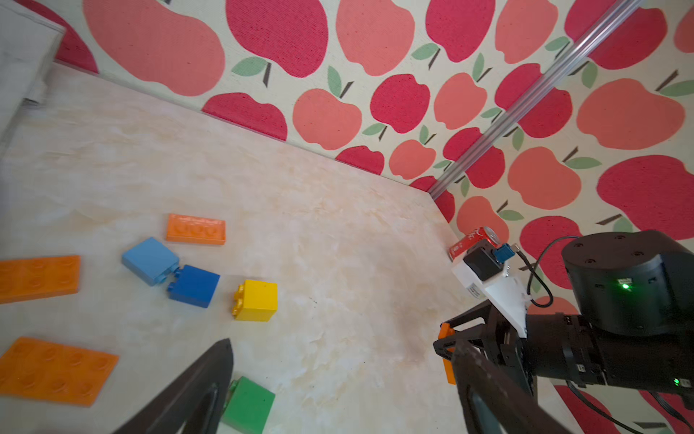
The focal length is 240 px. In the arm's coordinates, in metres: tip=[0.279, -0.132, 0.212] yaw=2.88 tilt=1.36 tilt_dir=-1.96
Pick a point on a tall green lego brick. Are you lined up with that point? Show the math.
Tall green lego brick: at (249, 405)
Where the gripper would land if lowered straight down: below the image
Offset right in the image ≈ 0.019 m
Offset up in the image ≈ 0.021 m
Image right, in the arm's axes = (cos(yaw), sin(yaw)) = (cos(2.88), sin(2.88)) = (-0.966, 0.259)
Image up, in the arm's axes = (-sin(yaw), cos(yaw)) = (-0.259, -0.966)
Move = offset right × image right + offset up × image up = 0.019 × (-0.966, 0.259) + 0.021 × (-0.259, -0.966) = (-0.024, -0.015) m
New position = tip + move = (0.279, -0.132) + (-0.024, -0.015) = (0.255, -0.147) m
Distance to move = √((-0.024)² + (-0.015)²) = 0.028 m
Lined up (within 0.02 m)? 0.028 ≥ 0.02, so no
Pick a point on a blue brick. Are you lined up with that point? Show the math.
Blue brick: at (148, 259)
Where the gripper would land if lowered straight down: below the image
Offset right in the image ≈ -0.118 m
Offset up in the image ≈ 0.121 m
Image right, in the arm's axes = (cos(yaw), sin(yaw)) = (cos(2.88), sin(2.88)) = (-0.966, 0.259)
Image up, in the arm's axes = (-sin(yaw), cos(yaw)) = (-0.259, -0.966)
Move = offset right × image right + offset up × image up = -0.118 × (-0.966, 0.259) + 0.121 × (-0.259, -0.966) = (0.083, -0.147) m
New position = tip + move = (0.279, -0.132) + (0.083, -0.147) = (0.362, -0.279) m
Distance to move = √(0.083² + (-0.147)²) = 0.169 m
Lined up (within 0.02 m)? 0.169 ≥ 0.02, so no
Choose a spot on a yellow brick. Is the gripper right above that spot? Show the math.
Yellow brick: at (256, 294)
Where the gripper would land if lowered straight down: below the image
Offset right in the image ≈ -0.005 m
Offset up in the image ≈ 0.112 m
Image right, in the arm's axes = (cos(yaw), sin(yaw)) = (cos(2.88), sin(2.88)) = (-0.966, 0.259)
Image up, in the arm's axes = (-sin(yaw), cos(yaw)) = (-0.259, -0.966)
Move = offset right × image right + offset up × image up = -0.005 × (-0.966, 0.259) + 0.112 × (-0.259, -0.966) = (-0.024, -0.109) m
New position = tip + move = (0.279, -0.132) + (-0.024, -0.109) = (0.255, -0.241) m
Distance to move = √((-0.024)² + (-0.109)²) = 0.112 m
Lined up (within 0.02 m)? 0.112 ≥ 0.02, so no
